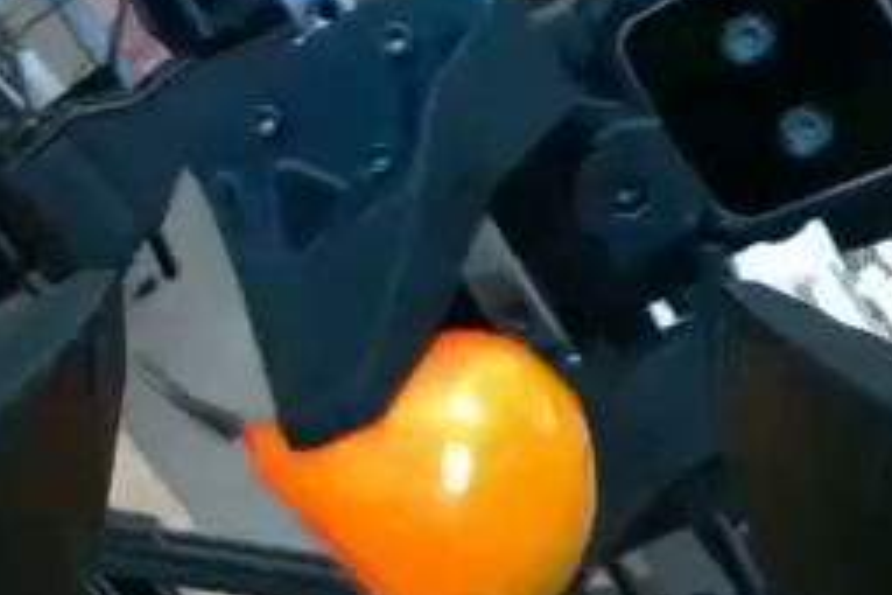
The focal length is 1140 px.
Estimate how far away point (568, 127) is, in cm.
19.3
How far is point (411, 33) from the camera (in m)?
0.170
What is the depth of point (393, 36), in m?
0.172
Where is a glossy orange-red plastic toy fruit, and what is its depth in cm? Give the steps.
Pixel: (446, 498)
Edge pixels: (334, 551), (584, 433)
Size in pixels = sqrt((584 - 334)^2 + (551 - 433)^2) = 276 px
Real size ≈ 3.0 cm
Distance = focal length * real size / size in pixels = 1140 * 3.0 / 276 = 12.4 cm
